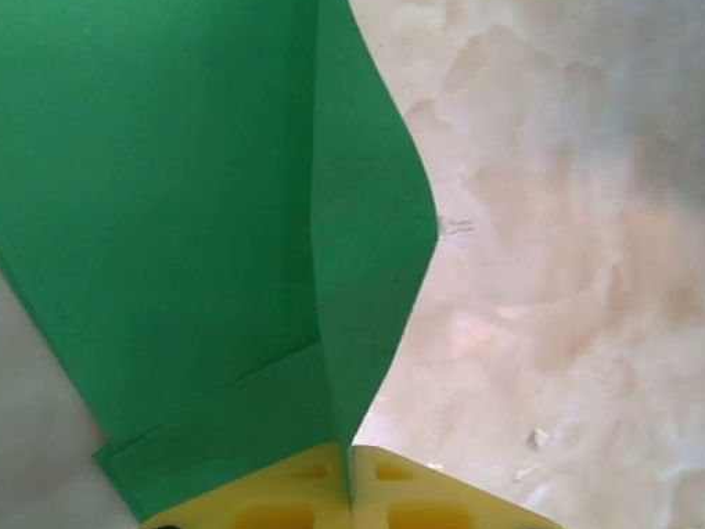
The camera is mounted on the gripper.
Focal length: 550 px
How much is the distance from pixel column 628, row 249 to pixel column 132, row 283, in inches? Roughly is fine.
6 inches
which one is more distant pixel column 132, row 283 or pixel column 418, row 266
pixel column 418, row 266
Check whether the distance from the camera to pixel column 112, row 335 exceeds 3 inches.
yes
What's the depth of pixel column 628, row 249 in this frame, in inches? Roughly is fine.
7 inches
